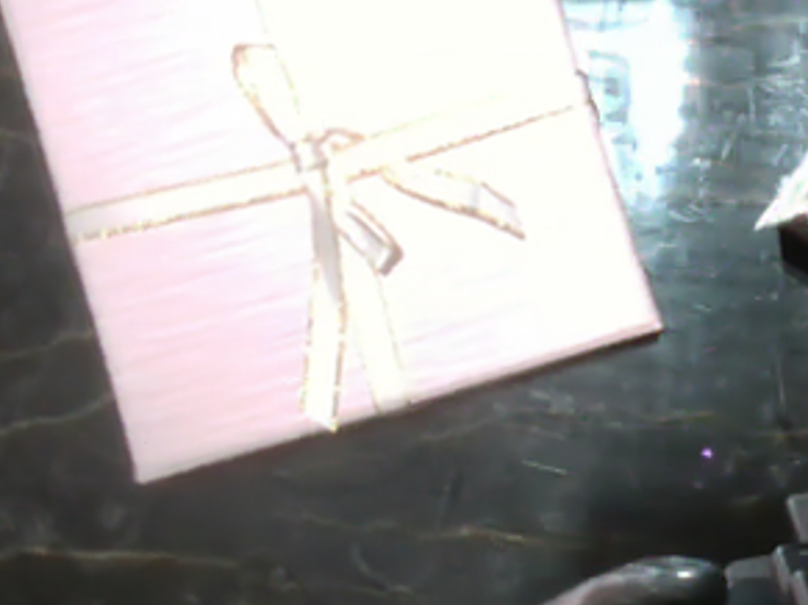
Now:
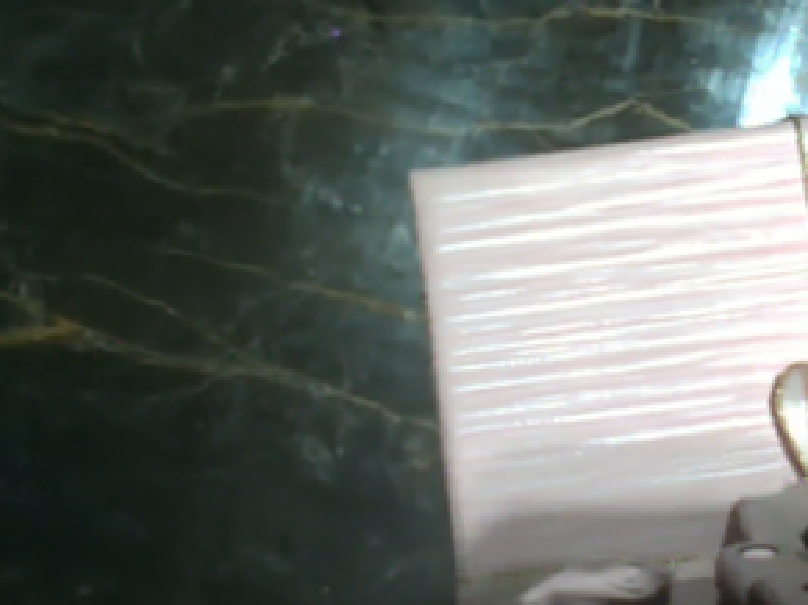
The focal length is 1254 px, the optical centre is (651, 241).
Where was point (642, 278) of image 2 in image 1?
[146, 15]
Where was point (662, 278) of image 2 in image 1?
[158, 13]
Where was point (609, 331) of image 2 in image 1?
[131, 51]
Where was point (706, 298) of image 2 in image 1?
[188, 21]
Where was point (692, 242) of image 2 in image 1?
out of view
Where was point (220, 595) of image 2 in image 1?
out of view
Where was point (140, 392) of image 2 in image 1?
out of view
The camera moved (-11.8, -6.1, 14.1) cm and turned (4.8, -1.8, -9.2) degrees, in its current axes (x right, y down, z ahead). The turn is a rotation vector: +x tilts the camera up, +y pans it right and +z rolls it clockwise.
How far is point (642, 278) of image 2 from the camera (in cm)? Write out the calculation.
Match in image 1: (146, 15)
Lens distortion: small
Corrected for the turn = (146, 15) rotated by (-4.8, 1.8, 9.2) degrees = (231, 51)
Disparity in x = 231 - 642 = -411 px
Pixels from centre = 231 - 651 = -420 px
Depth = (focal length * move right - pixels from centre * move ahead) / disparity = (1254 * (-11.8) - (-420) * 14.1) / (-411) = (-14797.2 - (-5922)) / (-411) = -8875.2 / (-411) = 21.6 cm
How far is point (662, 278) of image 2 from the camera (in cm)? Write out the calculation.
Match in image 1: (158, 13)
Lens distortion: small
Corrected for the turn = (158, 13) rotated by (-4.8, 1.8, 9.2) degrees = (243, 51)
Disparity in x = 243 - 662 = -419 px
Pixels from centre = 243 - 651 = -408 px
Depth = (focal length * move right - pixels from centre * move ahead) / disparity = (1254 * (-11.8) - (-408) * 14.1) / (-419) = (-14797.2 - (-5752.8)) / (-419) = -9044.4 / (-419) = 21.6 cm
